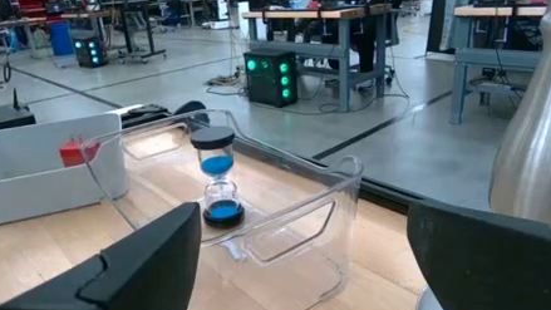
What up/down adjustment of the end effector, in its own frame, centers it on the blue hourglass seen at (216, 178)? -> 126 mm down.
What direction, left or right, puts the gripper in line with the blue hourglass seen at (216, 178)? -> Left.
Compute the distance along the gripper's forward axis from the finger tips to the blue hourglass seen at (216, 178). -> About 305 mm.
